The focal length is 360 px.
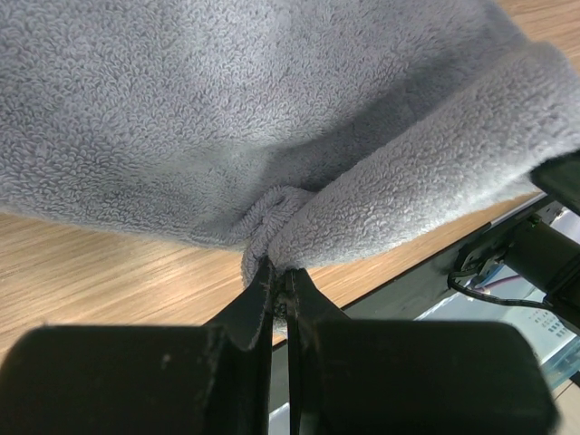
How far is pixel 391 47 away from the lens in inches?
5.44

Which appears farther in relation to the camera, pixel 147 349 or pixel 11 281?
pixel 11 281

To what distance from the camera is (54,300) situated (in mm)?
138

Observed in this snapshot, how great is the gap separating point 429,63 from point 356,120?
3.6 centimetres

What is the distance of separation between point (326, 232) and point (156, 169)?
0.062 metres

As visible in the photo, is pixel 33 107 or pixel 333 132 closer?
pixel 33 107

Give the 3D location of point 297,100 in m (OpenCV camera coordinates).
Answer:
(0.002, -0.044, 0.131)

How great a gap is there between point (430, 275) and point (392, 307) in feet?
0.163

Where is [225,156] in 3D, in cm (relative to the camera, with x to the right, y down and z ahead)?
(-2.4, -2.3, 13.0)

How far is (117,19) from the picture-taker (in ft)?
0.297

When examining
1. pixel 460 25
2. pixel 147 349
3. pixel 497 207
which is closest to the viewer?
pixel 147 349

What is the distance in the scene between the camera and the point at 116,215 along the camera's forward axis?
113 mm

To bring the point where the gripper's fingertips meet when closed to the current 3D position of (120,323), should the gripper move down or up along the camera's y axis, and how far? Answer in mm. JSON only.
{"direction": "down", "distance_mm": 30}

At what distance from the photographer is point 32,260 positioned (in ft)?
0.404

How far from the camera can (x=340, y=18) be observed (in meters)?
0.126

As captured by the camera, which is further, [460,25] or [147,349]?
[460,25]

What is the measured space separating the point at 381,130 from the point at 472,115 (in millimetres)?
53

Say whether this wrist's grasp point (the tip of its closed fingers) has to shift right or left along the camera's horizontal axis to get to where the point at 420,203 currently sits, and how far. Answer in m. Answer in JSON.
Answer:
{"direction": "right", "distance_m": 0.048}

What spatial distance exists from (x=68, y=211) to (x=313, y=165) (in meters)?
0.097

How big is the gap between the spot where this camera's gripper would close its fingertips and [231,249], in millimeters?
23

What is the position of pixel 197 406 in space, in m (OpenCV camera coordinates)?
(-0.008, 0.015, 0.029)

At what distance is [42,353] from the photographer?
31 millimetres

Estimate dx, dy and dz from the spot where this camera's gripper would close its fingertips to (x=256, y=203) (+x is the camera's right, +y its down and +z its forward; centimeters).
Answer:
(-1.1, -2.5, 0.1)

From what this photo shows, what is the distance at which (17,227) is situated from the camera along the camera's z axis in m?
0.114

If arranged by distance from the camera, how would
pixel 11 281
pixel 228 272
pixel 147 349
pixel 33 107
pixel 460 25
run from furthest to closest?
pixel 228 272 → pixel 460 25 → pixel 11 281 → pixel 33 107 → pixel 147 349

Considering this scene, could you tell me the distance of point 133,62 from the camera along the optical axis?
98mm

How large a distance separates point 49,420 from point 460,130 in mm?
121
